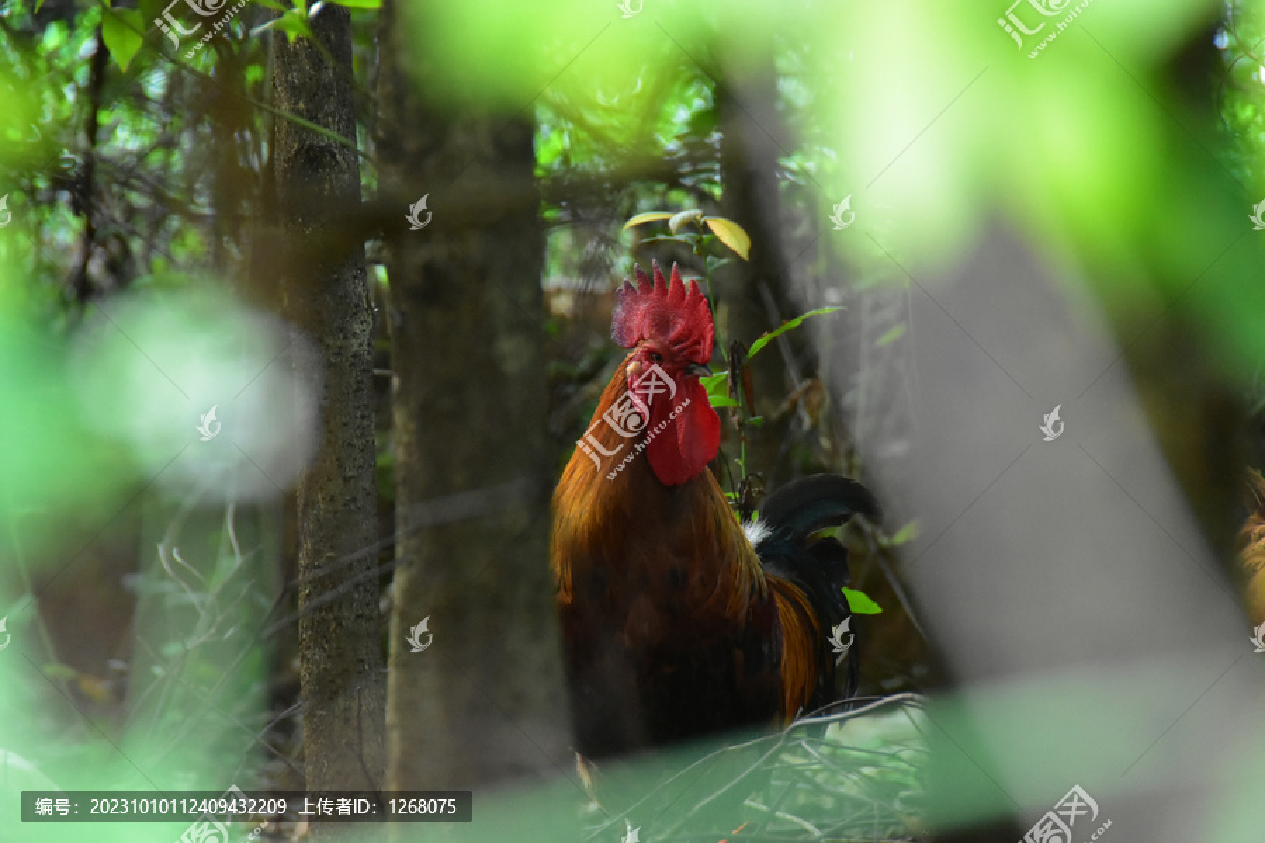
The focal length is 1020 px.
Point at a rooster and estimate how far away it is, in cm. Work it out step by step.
Pixel: (686, 555)
Edges: (640, 269), (711, 732)
Size in pixels = √((711 - 640)² + (732 - 269)²) = 468 px
Actual size ≈ 36.0 cm
Distance from the camera = focal length · actual size / size in pixels = 1020 · 36.0 / 468 = 78.5 cm
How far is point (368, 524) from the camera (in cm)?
82.3
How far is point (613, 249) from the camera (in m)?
0.923
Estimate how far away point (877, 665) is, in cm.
108.8
